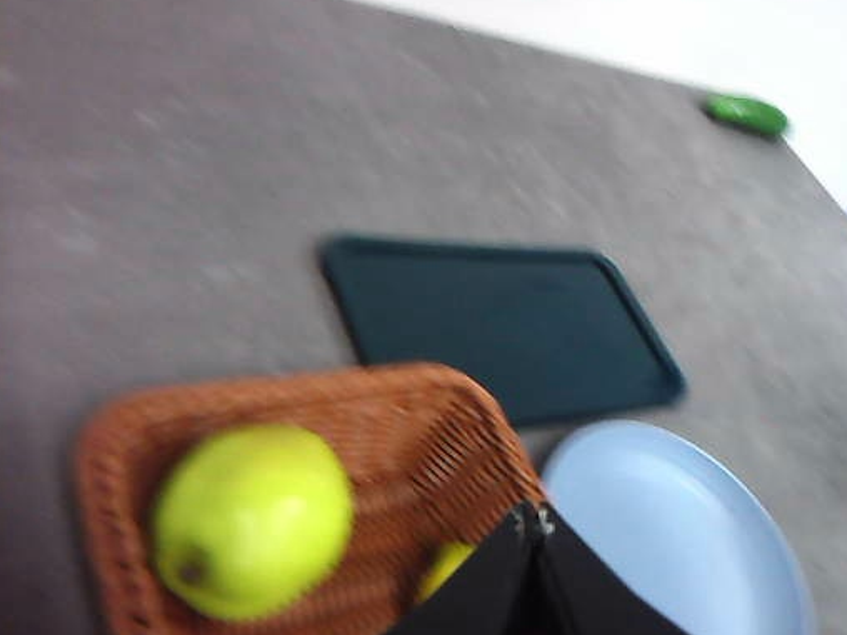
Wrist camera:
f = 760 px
How far should the hand move laterally to line up with the plate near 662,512? Answer in mm.
right: 88
Teleop check — nudging the hand 100 mm forward, would it still be short of the basket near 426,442?
Yes.
State the lateral offset of the green apple near 255,507 with respect to the gripper tips. Answer in mm.
left: 104
Side offset from my fingertips to the basket? Answer in mm.
left: 59
depth from camera for the plate
Answer in mm.
516
